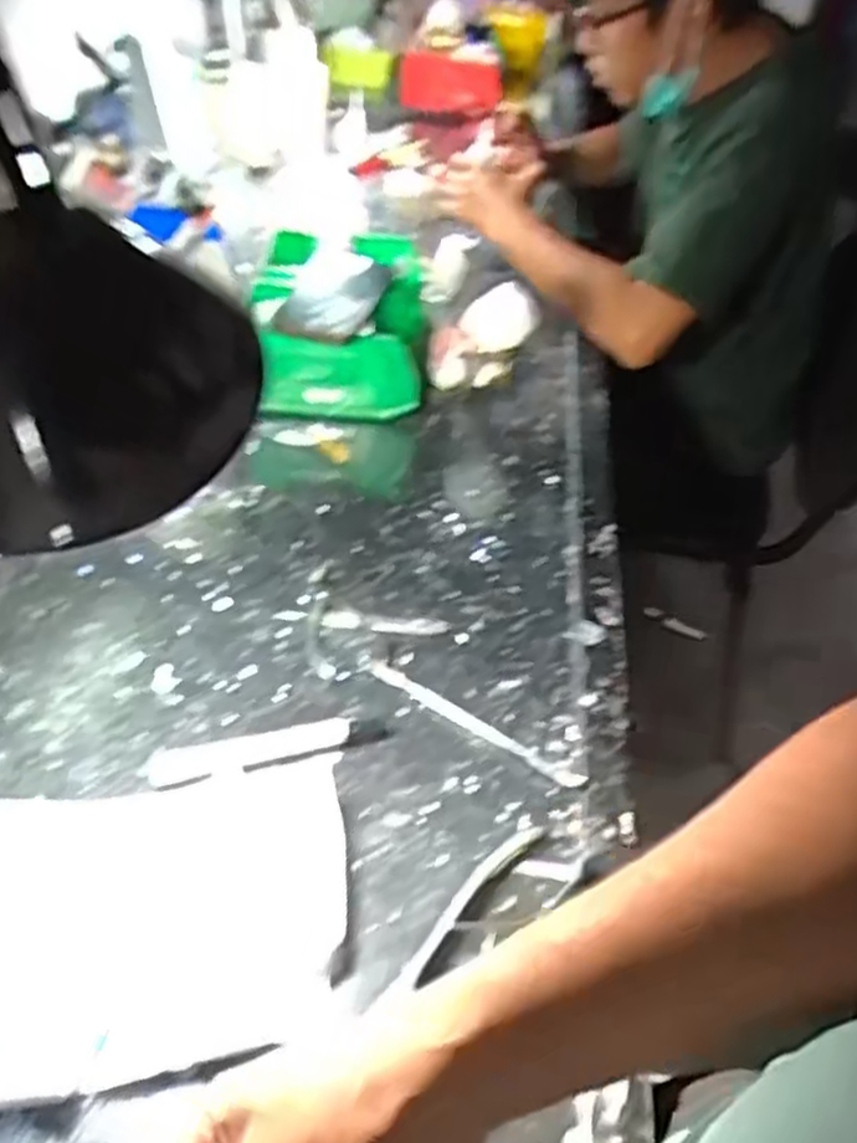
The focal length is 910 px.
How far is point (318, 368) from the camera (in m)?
0.86
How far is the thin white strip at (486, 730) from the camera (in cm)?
62.2
